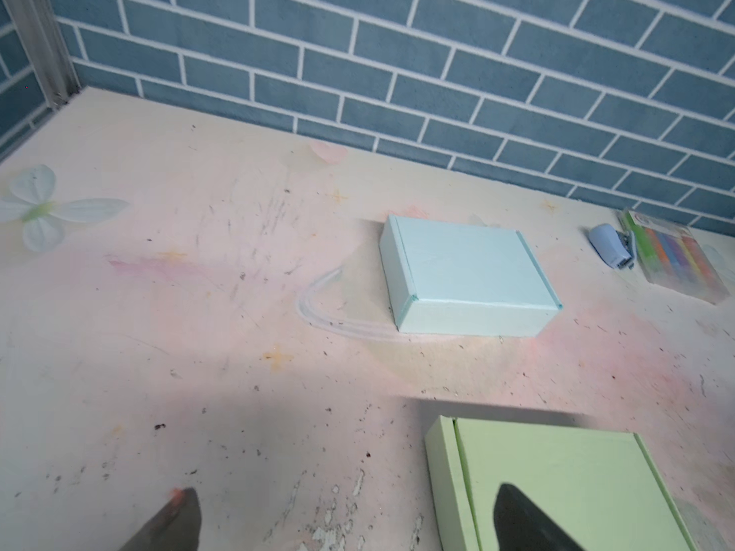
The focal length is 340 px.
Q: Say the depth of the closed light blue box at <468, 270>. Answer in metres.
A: 0.325 metres.
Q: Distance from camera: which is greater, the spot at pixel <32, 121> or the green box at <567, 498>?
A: The spot at pixel <32, 121>.
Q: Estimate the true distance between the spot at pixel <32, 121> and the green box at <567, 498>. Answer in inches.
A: 27.4 inches.
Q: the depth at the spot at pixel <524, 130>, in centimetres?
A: 54.4 centimetres.
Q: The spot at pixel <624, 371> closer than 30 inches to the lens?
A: Yes.
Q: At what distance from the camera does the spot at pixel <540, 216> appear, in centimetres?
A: 51.8 centimetres.
